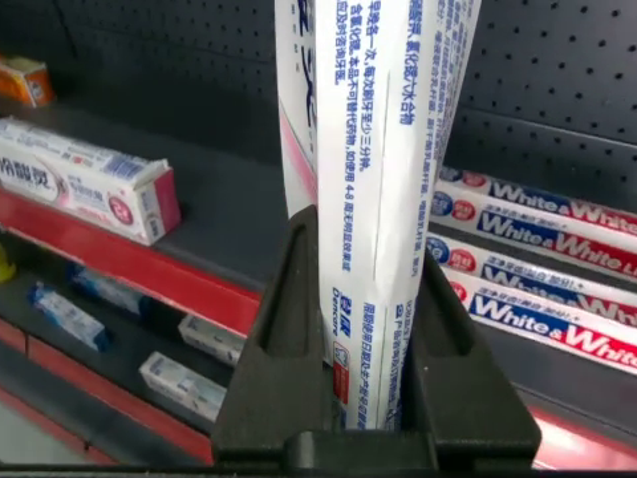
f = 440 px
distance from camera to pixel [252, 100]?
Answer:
About 59.7 cm.
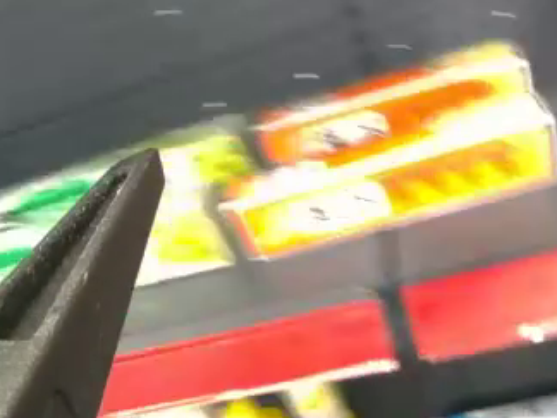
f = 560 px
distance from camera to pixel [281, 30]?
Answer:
About 51.1 cm.
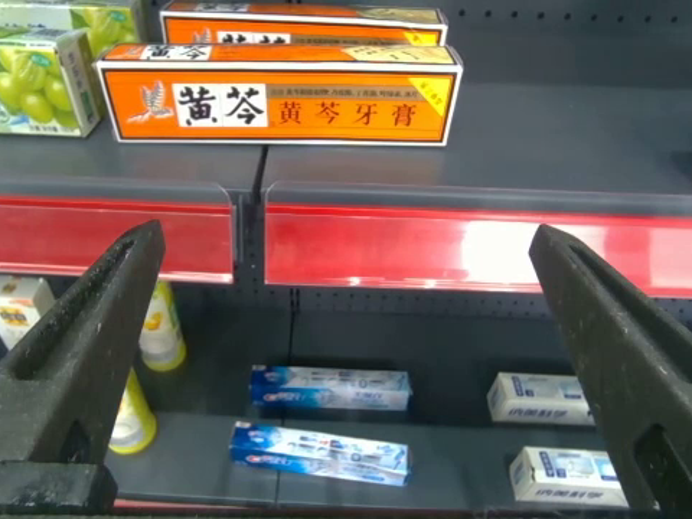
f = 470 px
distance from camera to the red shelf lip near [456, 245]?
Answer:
About 24.5 cm.
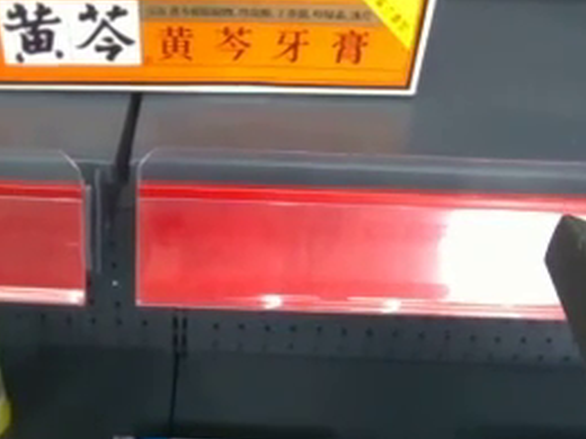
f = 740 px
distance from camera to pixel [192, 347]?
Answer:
About 72.4 cm.
